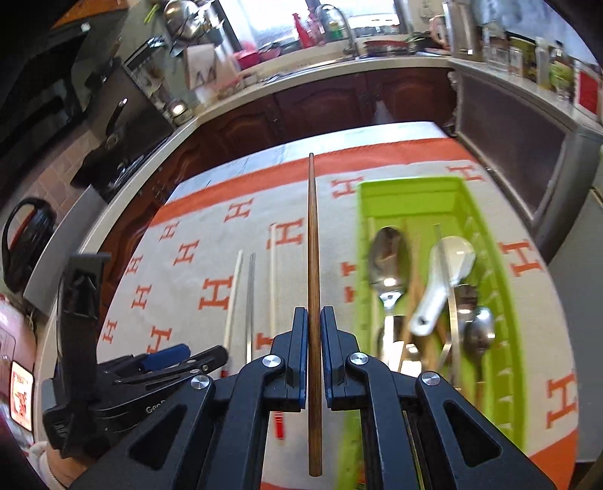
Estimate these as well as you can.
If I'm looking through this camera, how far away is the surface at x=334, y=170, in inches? 13.5 in
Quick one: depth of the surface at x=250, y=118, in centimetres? 81.4 cm
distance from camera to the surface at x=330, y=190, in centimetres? 31.2 cm
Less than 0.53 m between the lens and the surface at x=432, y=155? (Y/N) Y
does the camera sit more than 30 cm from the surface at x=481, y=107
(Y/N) Y
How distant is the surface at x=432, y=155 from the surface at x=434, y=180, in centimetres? 14.2 cm
